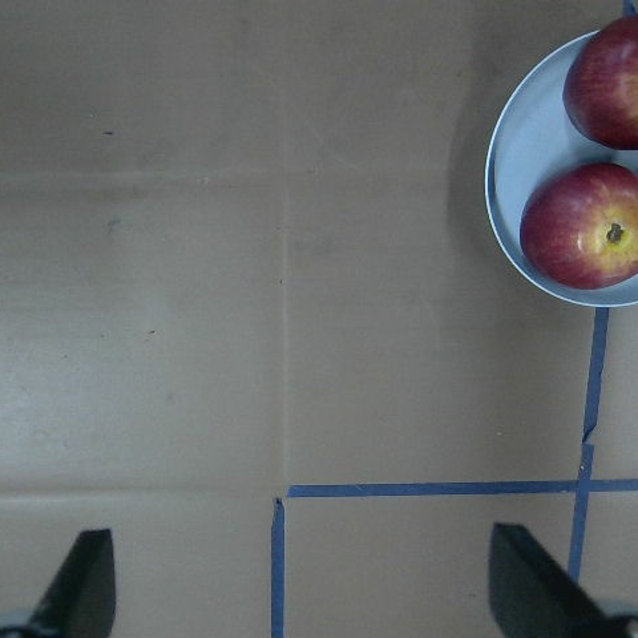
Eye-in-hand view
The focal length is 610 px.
Is the plate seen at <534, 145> sitting left or right of the fingertips?
=> Right.
Where does the apple seen at <590, 231> sit relative to the end effector, in its frame, along all three axes in centimetres?
=> Right 18.8 centimetres, then up 9.1 centimetres, then forward 21.3 centimetres.
Estimate how much forward motion is left before the fingertips draw even with the plate. Report lengths in centimetres.
=> 27.1 centimetres.
Up or down, going by the wrist camera, to point the end effector at the plate?
=> Up.
